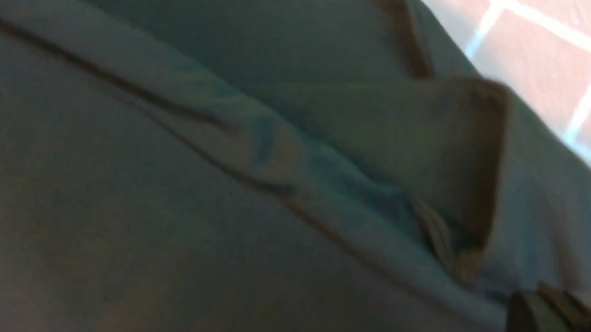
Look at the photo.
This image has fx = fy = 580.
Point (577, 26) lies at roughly twenty-two centimetres from the camera.
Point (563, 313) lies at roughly nine centimetres from the camera.
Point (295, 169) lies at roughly twenty-two centimetres from the camera.
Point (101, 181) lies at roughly twenty-four centimetres from the camera.
